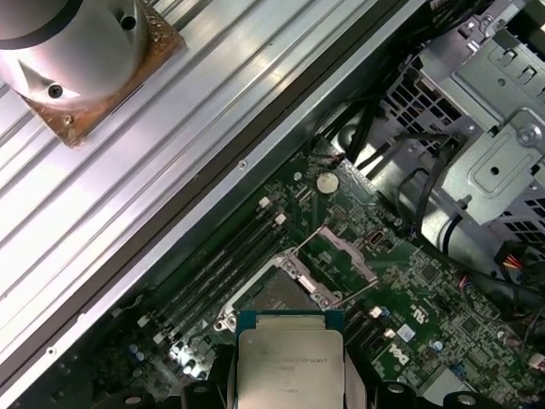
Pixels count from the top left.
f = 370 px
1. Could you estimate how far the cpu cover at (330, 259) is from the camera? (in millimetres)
~339 mm.
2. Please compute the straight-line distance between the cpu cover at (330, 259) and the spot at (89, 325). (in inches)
~8.3 in.
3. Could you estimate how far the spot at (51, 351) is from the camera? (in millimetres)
~186 mm.
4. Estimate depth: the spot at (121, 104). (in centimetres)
~37.4 cm.
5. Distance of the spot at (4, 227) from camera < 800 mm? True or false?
True.
